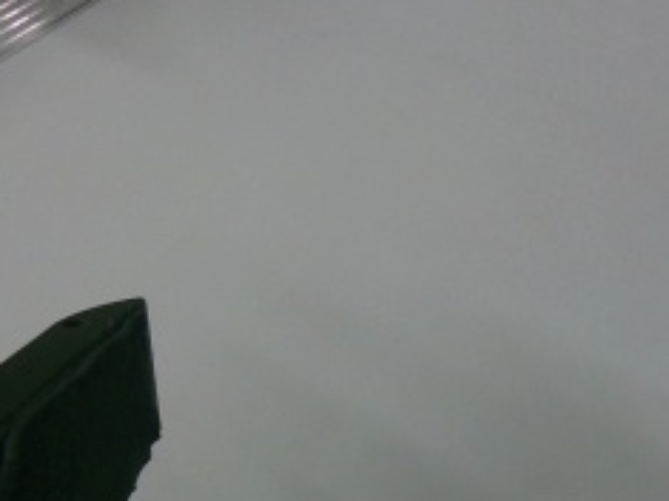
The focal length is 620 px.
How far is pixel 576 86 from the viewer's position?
252 millimetres

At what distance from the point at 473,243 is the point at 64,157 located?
0.166m

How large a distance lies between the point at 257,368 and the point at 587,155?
0.143 m

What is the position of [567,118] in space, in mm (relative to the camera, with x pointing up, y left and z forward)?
(52, -92, 240)

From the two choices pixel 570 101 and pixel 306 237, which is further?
pixel 570 101

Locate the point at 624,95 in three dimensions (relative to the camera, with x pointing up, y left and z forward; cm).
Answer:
(6.3, -11.8, 24.5)

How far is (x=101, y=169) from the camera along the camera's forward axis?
0.251m

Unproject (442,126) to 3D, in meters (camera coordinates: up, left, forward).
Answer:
(0.049, -0.043, 0.245)

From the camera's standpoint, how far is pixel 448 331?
0.606 feet

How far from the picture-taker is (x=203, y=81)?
0.923ft

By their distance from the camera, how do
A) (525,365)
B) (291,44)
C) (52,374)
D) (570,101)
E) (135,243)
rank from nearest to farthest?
(52,374)
(525,365)
(135,243)
(570,101)
(291,44)

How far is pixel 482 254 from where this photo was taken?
202 mm

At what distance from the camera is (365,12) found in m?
0.305

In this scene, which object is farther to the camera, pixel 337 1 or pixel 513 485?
pixel 337 1

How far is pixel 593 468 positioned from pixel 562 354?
34 mm

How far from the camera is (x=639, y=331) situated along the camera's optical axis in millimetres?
176

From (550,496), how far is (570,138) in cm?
13.9

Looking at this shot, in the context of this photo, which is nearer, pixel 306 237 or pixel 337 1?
pixel 306 237

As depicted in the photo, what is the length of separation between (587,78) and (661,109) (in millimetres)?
33

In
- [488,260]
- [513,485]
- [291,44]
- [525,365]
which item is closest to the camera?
[513,485]

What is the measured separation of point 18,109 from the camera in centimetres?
28.2

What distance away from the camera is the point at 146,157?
253 millimetres

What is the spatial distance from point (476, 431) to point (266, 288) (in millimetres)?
81
